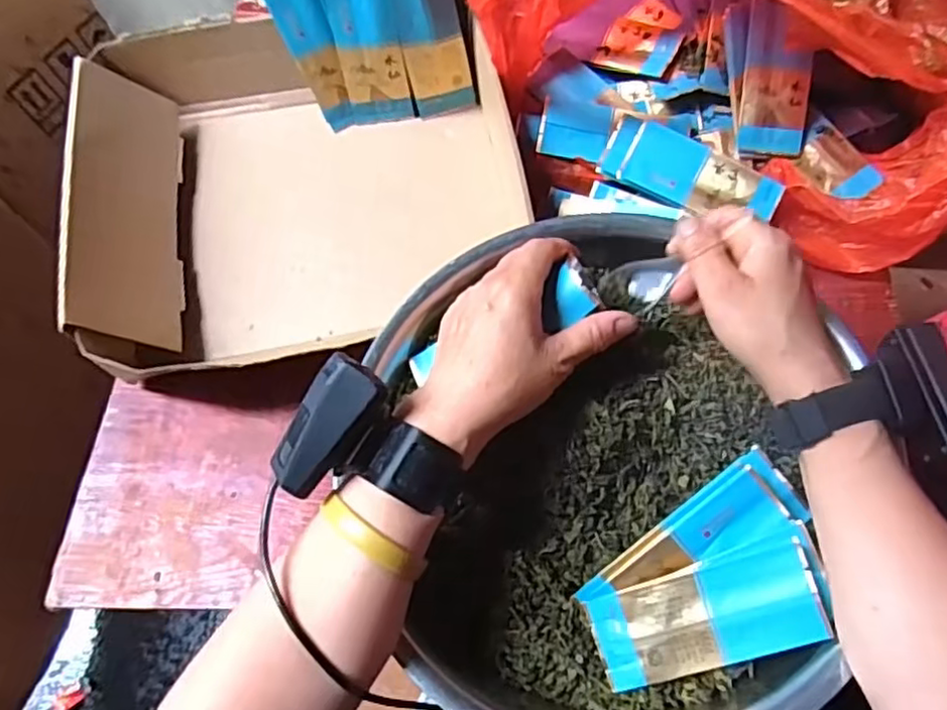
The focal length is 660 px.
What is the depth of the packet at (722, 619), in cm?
37.9
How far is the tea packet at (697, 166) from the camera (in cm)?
54.3
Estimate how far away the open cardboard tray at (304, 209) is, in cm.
55.4
